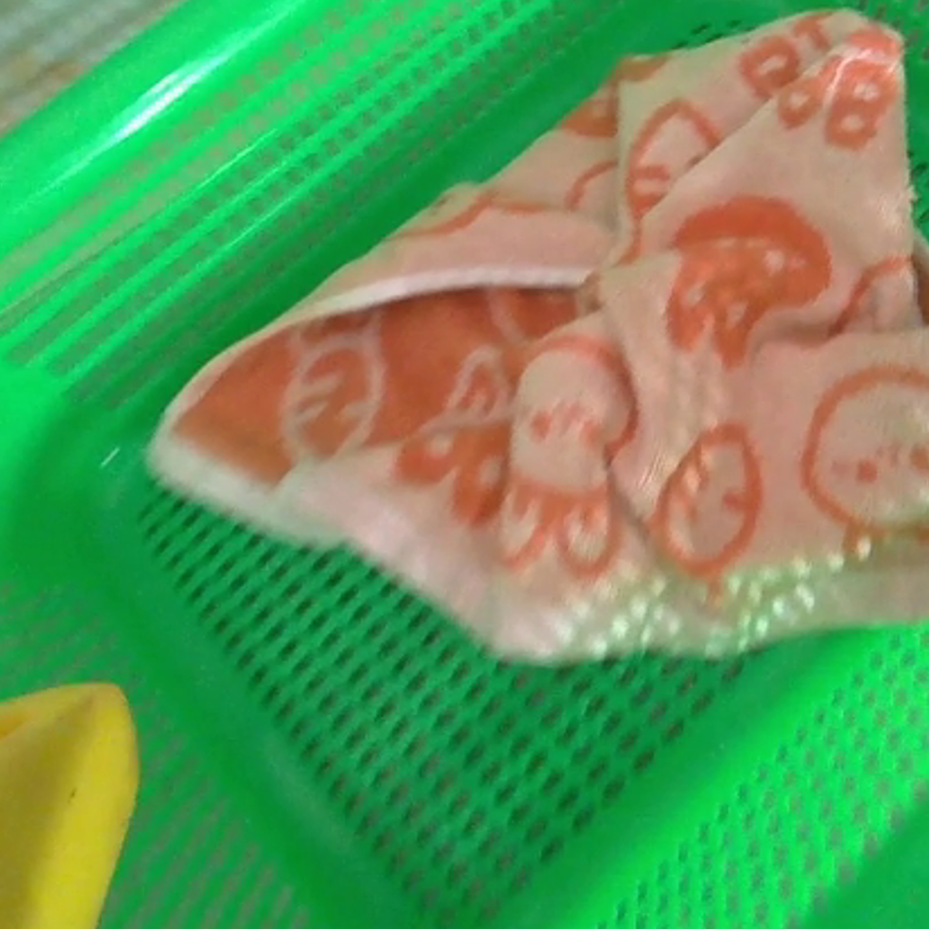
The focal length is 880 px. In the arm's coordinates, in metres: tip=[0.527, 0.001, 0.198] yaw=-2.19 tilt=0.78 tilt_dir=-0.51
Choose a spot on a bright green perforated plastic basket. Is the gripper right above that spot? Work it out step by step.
Bright green perforated plastic basket: pixel (52, 445)
Spot straight below the gripper: (599, 696)
Error right in the image ≈ -0.162 m
Error up in the image ≈ 0.071 m
Image right, in the arm's axes = (cos(yaw), sin(yaw)) = (cos(-2.19), sin(-2.19)) = (-0.580, -0.814)
Image up, in the arm's axes = (-sin(yaw), cos(yaw)) = (0.814, -0.580)
Move = error right × image right + error up × image up = -0.162 × (-0.580, -0.814) + 0.071 × (0.814, -0.580) = (0.152, 0.091) m
Goal = tip + move = (0.527, 0.001) + (0.152, 0.091) = (0.679, 0.092) m
Distance to move = √(0.152² + 0.091²) = 0.177 m
Lined up (within 0.02 m)? 0.177 ≥ 0.02, so no
